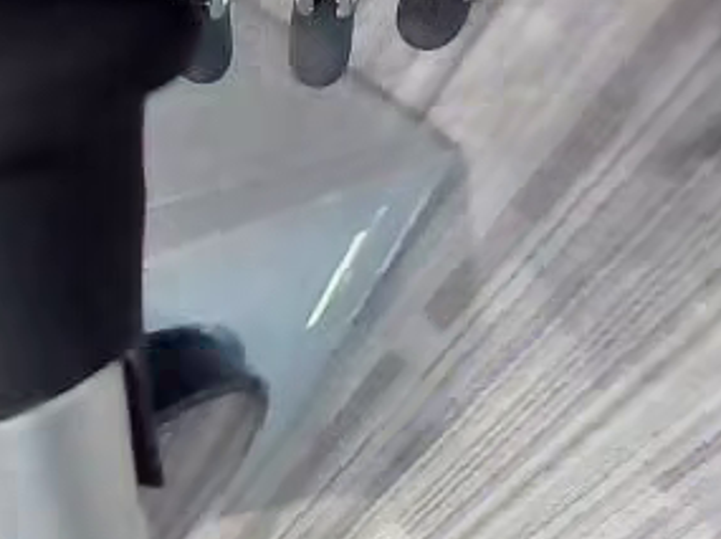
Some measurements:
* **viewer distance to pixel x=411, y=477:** 76.4 centimetres
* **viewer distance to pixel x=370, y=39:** 64.9 centimetres
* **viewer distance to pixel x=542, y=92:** 60.9 centimetres
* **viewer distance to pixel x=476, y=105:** 63.1 centimetres
